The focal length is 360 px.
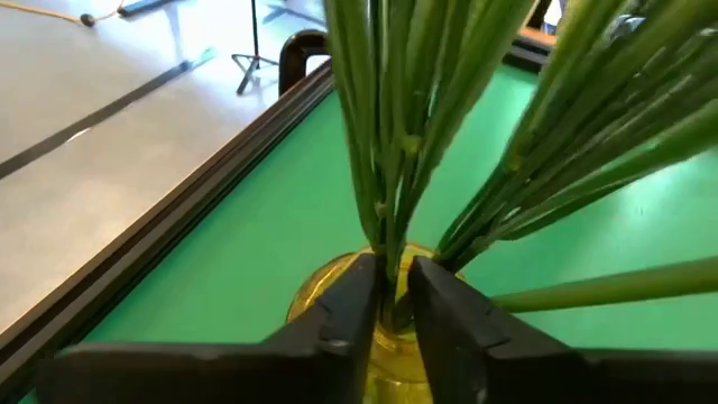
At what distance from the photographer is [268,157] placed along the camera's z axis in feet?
0.933

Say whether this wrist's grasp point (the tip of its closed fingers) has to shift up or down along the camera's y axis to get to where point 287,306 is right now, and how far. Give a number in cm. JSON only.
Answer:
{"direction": "down", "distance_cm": 3.8}

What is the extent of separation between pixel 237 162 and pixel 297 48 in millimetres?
175

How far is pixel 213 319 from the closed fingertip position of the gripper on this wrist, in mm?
128

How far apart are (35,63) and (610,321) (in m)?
2.419

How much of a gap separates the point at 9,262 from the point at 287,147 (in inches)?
49.83

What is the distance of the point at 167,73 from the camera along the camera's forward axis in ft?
6.089

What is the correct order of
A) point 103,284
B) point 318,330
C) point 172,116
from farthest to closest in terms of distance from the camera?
point 172,116, point 103,284, point 318,330

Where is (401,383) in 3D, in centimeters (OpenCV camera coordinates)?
(1.3, 6.0, 12.2)

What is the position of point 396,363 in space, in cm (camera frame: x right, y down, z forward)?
(1.1, 5.3, 12.2)

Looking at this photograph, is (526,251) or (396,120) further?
(526,251)

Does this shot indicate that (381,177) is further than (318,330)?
Yes

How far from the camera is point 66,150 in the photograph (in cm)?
139.2

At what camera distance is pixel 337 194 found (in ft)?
0.885

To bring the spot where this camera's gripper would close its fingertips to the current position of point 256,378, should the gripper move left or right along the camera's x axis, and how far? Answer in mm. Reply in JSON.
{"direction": "left", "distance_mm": 20}

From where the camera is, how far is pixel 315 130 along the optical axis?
318mm

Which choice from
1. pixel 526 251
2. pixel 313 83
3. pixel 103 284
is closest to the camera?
pixel 103 284

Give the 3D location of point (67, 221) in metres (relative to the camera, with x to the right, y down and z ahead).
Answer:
(-0.970, 0.052, 1.183)

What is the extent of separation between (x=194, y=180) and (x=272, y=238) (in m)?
0.066

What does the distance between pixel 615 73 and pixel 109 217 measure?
4.804 feet

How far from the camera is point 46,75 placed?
5.522ft

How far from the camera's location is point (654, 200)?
12.94 inches

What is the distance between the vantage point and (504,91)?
1.392 feet

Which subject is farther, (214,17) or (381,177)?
(214,17)

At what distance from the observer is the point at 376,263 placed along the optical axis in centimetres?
9.5

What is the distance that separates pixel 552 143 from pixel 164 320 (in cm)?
19.4

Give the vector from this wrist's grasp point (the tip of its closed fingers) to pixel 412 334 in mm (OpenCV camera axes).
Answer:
(6, 24, 11)
